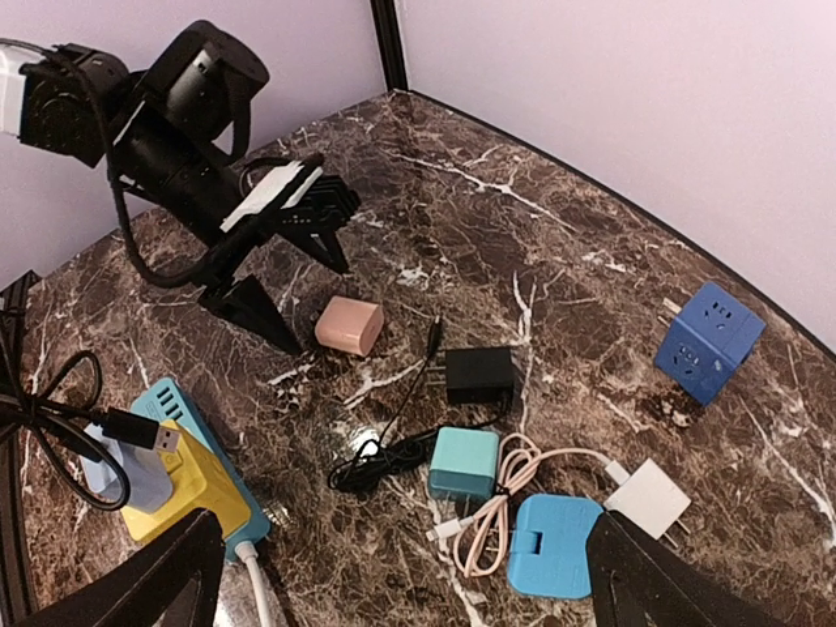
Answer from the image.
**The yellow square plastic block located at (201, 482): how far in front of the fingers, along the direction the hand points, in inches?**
approx. 3.6 in

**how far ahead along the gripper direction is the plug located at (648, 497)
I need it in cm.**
approx. 10.0 cm

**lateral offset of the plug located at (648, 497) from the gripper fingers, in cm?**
14.8 cm right

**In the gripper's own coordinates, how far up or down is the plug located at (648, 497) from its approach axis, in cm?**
11.3 cm down

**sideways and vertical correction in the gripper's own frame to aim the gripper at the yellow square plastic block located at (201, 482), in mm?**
111 mm left / 87 mm down

